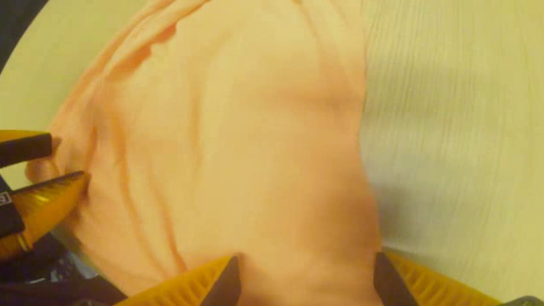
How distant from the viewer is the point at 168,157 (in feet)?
0.60

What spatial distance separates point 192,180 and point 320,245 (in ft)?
0.29

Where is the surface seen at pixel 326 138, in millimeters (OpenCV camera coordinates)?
(31, -9, 158)

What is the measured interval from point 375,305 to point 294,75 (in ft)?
0.54

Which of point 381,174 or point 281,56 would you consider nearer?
point 381,174

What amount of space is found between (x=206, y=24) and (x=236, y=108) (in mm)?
87

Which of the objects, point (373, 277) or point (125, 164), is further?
point (125, 164)

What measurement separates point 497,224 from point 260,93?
173 mm

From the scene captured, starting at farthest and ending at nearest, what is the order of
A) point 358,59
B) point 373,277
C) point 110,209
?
point 110,209, point 358,59, point 373,277

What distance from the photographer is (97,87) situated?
0.672 feet

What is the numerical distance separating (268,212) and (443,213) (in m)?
0.10

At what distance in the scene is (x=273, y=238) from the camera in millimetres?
153

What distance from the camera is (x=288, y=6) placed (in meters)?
0.18

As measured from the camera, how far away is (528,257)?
10.9 cm

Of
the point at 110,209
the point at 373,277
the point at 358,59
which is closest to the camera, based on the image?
the point at 373,277

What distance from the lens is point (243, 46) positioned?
0.593 feet

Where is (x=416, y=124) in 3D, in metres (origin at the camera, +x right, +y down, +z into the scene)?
(0.083, -0.018, 0.147)

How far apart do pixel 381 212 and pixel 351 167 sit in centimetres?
3.3

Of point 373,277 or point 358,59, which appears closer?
point 373,277

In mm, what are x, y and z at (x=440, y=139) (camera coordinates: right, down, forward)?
(96, -8, 141)

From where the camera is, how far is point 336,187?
0.15m

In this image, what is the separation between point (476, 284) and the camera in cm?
11.8

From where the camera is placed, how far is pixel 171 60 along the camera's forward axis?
19.4 cm
